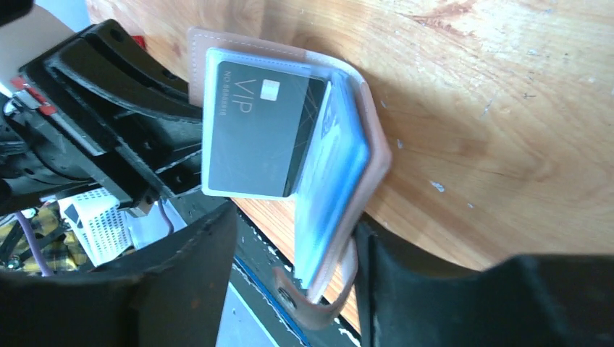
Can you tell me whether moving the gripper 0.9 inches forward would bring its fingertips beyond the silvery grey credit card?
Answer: no
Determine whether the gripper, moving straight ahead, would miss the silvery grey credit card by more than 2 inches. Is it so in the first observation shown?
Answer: no
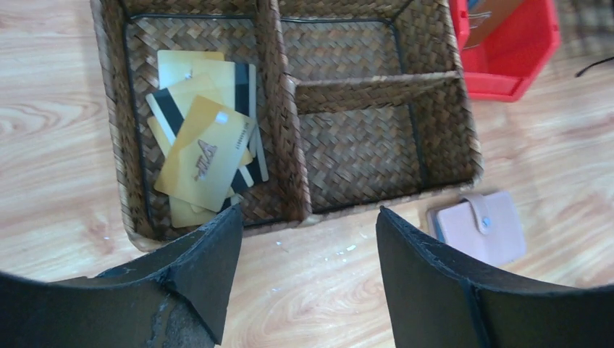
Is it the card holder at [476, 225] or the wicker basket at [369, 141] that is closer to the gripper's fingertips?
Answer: the wicker basket
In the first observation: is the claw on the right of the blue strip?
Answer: yes
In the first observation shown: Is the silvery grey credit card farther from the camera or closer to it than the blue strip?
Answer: closer
